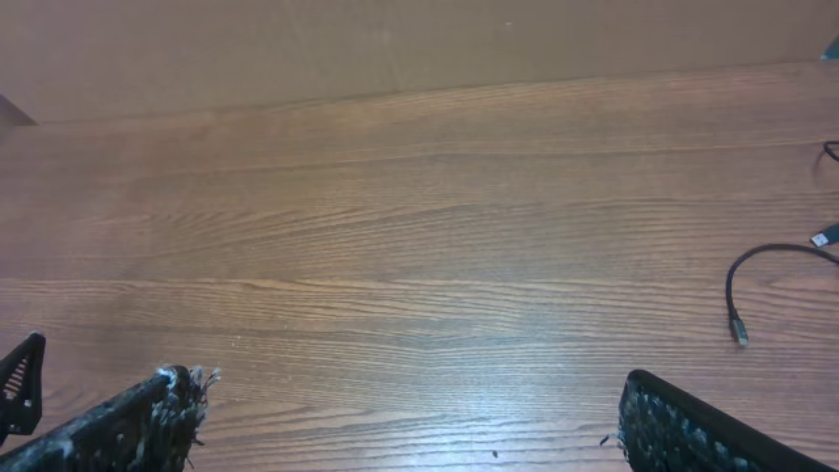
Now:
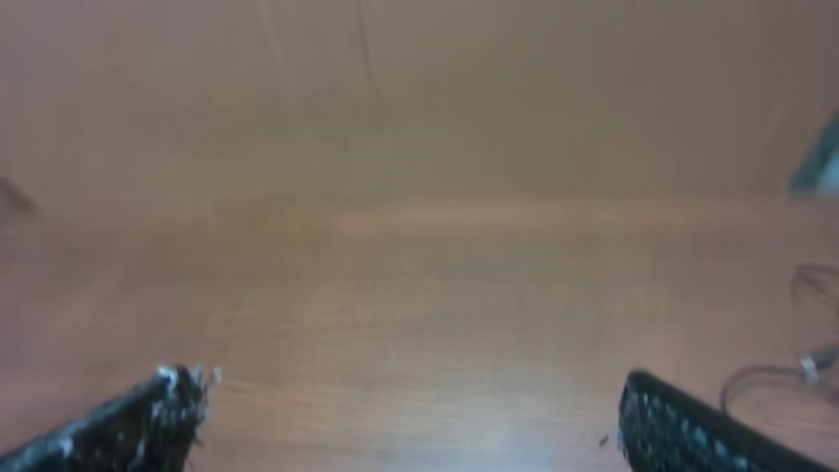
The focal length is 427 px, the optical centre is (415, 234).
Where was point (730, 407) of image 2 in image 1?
[736, 282]
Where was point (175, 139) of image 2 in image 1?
[157, 36]
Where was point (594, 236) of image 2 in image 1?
[609, 121]
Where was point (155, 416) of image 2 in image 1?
on the gripper
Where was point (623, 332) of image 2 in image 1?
[635, 217]
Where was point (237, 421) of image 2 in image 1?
[260, 315]
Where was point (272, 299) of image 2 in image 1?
[280, 201]
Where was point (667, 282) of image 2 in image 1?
[684, 165]
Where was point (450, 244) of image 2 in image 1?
[458, 136]
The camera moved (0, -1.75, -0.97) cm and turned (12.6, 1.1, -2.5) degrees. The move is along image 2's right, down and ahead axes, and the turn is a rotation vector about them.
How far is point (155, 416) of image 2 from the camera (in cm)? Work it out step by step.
Match in image 1: it moves with the camera, so can't triangulate
Depth ≈ 7.6 cm
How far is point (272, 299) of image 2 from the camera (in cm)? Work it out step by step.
Match in image 1: (280, 201)
Lens distortion: small
Without the rotation = (280, 201) rotated by (-12.6, -1.1, 2.5) degrees = (270, 289)
Parallax in y = 289 - 299 = -10 px
Pixels from centre = 289 - 234 = 55 px
Depth = (focal length * move down - pixels from centre * move ahead) / parallax = (427 * (-1.75) - 55 * (-0.97)) / (-10) = (-747.25 - (-53.35)) / (-10) = -693.9 / (-10) = 69.4 cm
